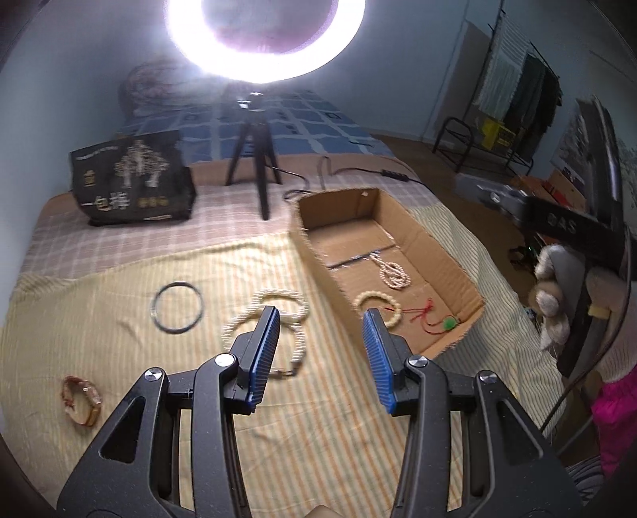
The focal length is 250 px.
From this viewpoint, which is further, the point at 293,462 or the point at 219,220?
the point at 219,220

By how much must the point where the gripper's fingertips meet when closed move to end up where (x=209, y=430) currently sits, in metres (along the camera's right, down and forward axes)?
(-0.027, 0.009, -0.086)

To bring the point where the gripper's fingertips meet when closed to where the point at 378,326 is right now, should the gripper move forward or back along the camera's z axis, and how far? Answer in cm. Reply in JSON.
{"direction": "back", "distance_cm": 3.0}

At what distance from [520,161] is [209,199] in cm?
323.7

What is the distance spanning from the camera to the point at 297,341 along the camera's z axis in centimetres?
26.1

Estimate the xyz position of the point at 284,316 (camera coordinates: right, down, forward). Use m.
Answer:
(-0.039, 0.074, 0.272)

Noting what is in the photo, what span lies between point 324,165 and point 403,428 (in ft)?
1.738

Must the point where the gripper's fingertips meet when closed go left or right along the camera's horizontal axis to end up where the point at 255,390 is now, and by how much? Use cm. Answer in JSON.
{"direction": "left", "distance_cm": 2.0}

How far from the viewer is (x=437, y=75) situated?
1.480m

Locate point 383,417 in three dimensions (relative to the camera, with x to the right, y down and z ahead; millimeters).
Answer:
(69, 178, 214)

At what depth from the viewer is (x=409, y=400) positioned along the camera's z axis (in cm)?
6.1

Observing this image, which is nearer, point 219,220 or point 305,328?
point 305,328

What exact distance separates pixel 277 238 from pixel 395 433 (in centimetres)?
30.3

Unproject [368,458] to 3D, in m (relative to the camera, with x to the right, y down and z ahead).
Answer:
(0.051, 0.211, 0.181)

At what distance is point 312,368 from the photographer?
244 millimetres

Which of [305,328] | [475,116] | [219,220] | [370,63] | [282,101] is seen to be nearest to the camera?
[305,328]

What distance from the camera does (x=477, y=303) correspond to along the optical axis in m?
0.272

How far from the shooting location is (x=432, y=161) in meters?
1.670

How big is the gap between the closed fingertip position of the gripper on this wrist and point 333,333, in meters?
0.159

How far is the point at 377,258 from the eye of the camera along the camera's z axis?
14.33 inches

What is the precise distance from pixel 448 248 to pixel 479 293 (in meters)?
0.160

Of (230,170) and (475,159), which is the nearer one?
(230,170)

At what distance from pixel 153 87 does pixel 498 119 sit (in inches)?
95.28

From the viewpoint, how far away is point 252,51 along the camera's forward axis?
238 millimetres

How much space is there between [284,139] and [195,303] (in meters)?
0.563

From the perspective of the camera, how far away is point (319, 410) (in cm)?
21.4

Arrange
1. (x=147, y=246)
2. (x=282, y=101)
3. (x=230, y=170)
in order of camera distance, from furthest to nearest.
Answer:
1. (x=282, y=101)
2. (x=230, y=170)
3. (x=147, y=246)
